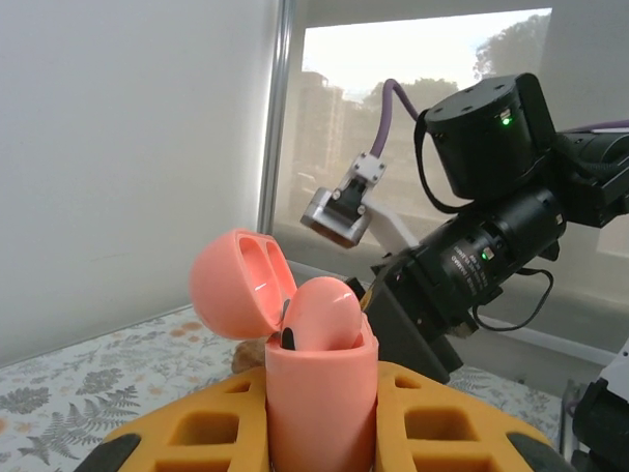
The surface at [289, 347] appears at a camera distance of 0.072 metres.
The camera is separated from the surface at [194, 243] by 0.938 metres.
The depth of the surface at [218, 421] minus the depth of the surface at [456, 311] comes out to -0.158 metres.
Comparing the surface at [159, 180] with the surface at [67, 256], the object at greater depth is the surface at [159, 180].
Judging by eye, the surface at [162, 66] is 0.775 metres from the camera.
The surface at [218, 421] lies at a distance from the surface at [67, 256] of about 0.756 metres.
